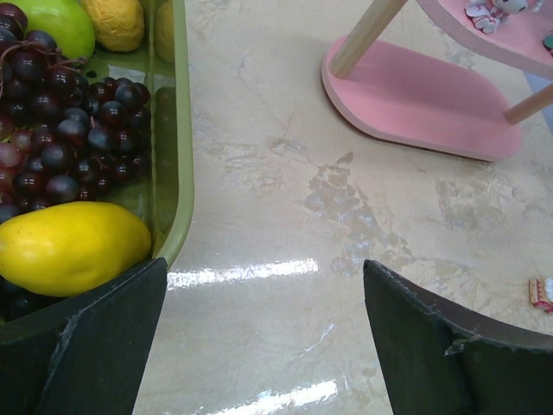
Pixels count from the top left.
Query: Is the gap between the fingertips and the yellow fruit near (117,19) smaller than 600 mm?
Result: Yes.
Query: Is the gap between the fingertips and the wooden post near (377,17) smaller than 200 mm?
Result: No.
